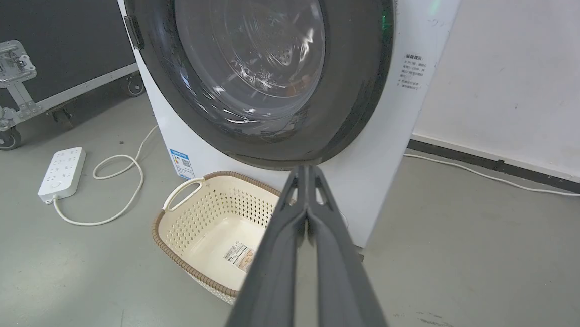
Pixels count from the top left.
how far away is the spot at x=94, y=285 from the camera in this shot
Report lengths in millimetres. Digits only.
571
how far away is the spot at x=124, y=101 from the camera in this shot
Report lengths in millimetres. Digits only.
1277
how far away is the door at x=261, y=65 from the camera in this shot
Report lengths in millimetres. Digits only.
472
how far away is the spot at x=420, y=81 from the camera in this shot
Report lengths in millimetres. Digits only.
332
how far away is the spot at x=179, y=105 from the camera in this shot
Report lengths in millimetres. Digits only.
537
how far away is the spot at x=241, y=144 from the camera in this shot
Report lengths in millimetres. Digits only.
512
